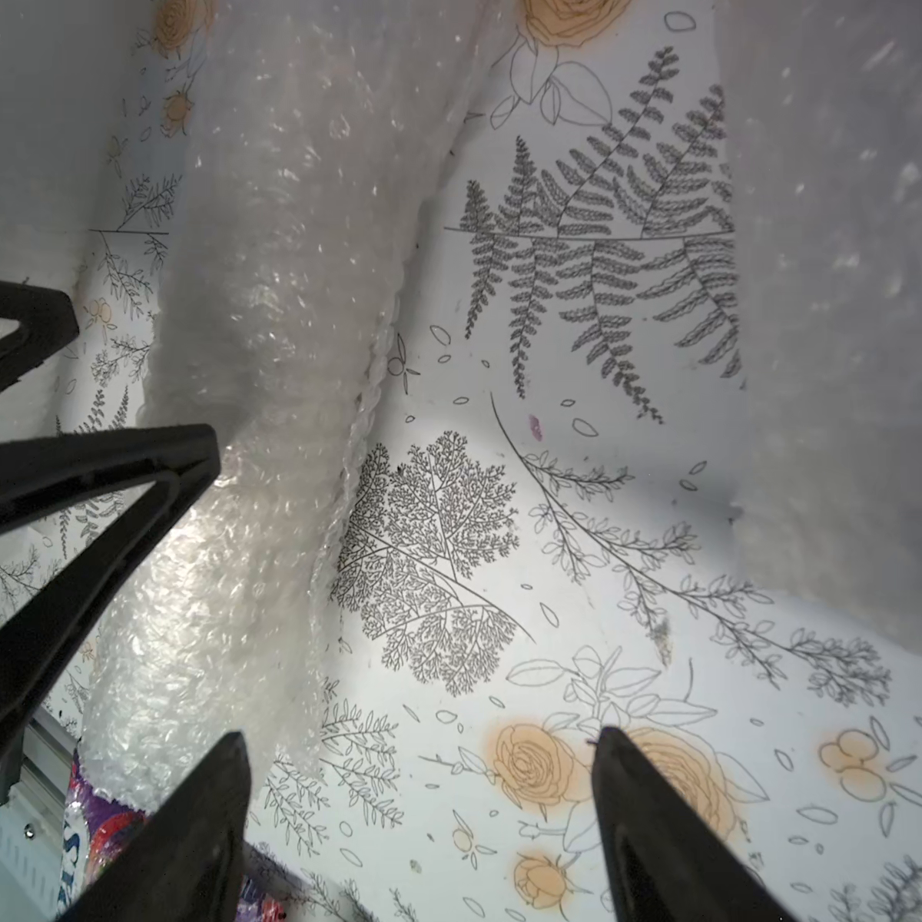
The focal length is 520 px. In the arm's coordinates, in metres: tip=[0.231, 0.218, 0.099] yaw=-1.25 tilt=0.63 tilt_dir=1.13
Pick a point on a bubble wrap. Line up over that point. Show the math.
Bubble wrap: pixel (334, 97)
Spot straight below the gripper: (544, 615)
Offset right in the picture: about -0.047 m
Offset up in the picture: about 0.144 m
Picture right, in the arm's axes = (cos(yaw), sin(yaw)) = (cos(-1.25), sin(-1.25)) = (0.315, -0.949)
Picture up, in the arm's axes = (-sin(yaw), cos(yaw)) = (0.949, 0.315)
Move = offset right * picture right + offset up * picture up = -0.047 * (0.315, -0.949) + 0.144 * (0.949, 0.315) = (0.122, 0.090) m
New position = tip + move = (0.231, 0.218) + (0.122, 0.090) = (0.353, 0.308) m
Distance to move = sqrt(0.122^2 + 0.090^2) = 0.152 m
Lined up before moving (within 0.02 m)? 0.152 >= 0.02, so no
